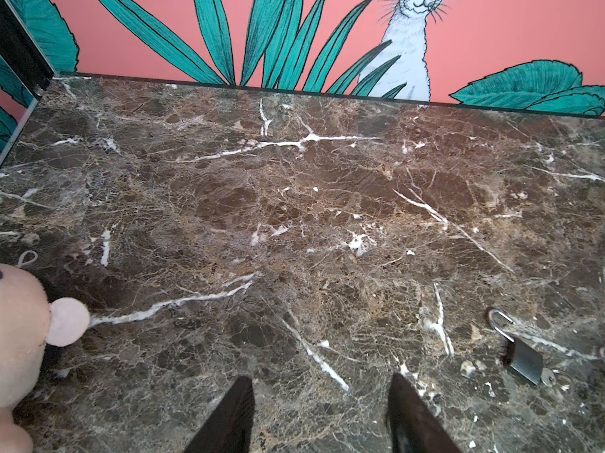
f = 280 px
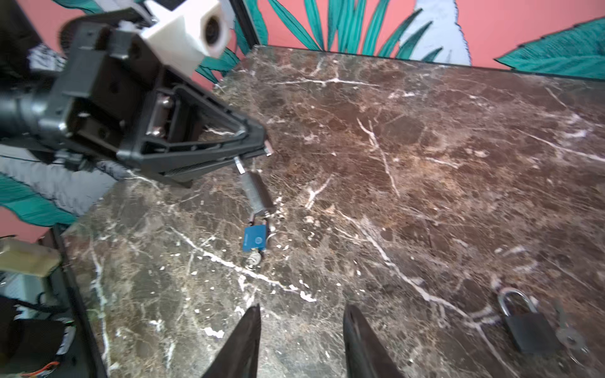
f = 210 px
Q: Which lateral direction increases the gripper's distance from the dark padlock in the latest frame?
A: left
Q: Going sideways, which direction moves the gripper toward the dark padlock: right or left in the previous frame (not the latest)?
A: right
